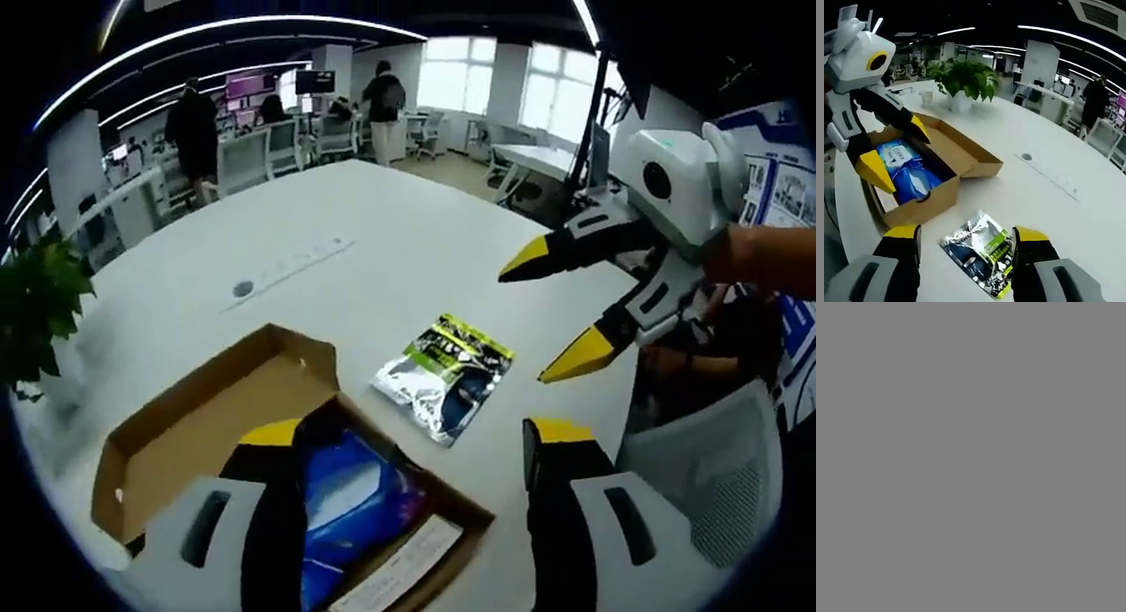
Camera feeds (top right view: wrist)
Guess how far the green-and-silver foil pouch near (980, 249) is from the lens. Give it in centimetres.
22.3 cm
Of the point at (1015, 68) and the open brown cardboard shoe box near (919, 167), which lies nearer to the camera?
the open brown cardboard shoe box near (919, 167)
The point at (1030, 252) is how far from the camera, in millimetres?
63 mm
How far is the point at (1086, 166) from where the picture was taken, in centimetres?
52.4 cm
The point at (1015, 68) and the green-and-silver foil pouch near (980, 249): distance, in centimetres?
616.9 cm
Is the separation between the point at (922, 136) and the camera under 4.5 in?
no
